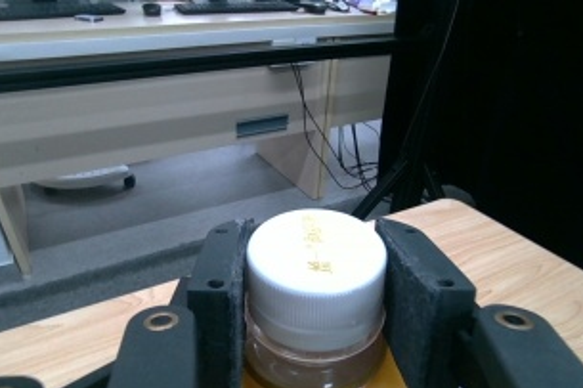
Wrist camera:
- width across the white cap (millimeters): 26
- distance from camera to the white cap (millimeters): 86
